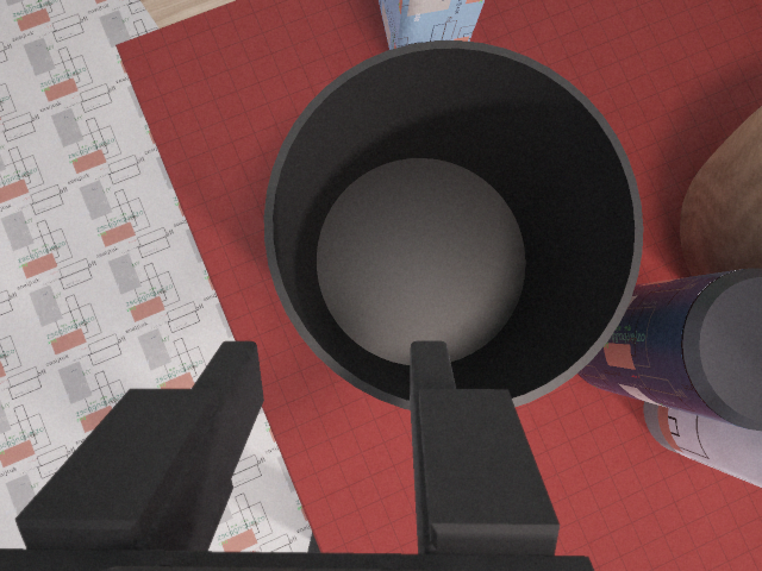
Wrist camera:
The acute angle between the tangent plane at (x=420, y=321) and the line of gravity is 90 deg.
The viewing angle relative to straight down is 5 deg.
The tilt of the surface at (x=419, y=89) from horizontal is 89 deg.
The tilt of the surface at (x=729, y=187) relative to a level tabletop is 81 deg.
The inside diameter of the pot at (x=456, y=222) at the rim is 14.7 centimetres.
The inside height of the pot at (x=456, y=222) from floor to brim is 11.3 centimetres.
